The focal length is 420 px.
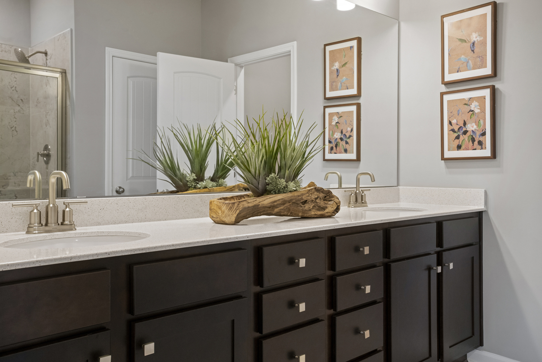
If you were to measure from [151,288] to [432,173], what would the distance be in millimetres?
1979

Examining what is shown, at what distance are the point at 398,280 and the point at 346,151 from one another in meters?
0.85

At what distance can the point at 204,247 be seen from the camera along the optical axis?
48.8 inches

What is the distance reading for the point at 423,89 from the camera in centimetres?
259

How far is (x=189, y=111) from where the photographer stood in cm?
178

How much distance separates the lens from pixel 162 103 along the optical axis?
5.52 ft

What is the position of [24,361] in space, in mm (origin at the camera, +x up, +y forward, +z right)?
(-386, 908, -528)

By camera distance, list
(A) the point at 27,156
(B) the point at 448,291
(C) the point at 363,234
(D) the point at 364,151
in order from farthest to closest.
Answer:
(D) the point at 364,151
(B) the point at 448,291
(C) the point at 363,234
(A) the point at 27,156

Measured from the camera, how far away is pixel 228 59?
1.91 metres

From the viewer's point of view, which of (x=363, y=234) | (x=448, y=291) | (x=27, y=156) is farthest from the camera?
(x=448, y=291)

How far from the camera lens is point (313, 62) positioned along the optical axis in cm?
229

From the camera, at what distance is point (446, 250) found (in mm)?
2115

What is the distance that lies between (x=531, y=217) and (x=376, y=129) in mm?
950

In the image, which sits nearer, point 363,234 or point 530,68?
point 363,234

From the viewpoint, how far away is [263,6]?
213cm

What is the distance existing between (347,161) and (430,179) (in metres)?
0.55

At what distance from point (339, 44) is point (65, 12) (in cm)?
146

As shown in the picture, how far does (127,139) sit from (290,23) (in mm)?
1109

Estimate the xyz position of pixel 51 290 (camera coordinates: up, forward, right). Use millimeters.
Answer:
(-246, 951, -491)

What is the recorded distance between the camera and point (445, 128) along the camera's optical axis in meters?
2.47

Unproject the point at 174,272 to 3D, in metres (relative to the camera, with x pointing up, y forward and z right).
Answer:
(-0.25, 1.15, -0.26)

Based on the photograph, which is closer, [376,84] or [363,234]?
[363,234]

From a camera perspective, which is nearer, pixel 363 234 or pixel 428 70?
pixel 363 234
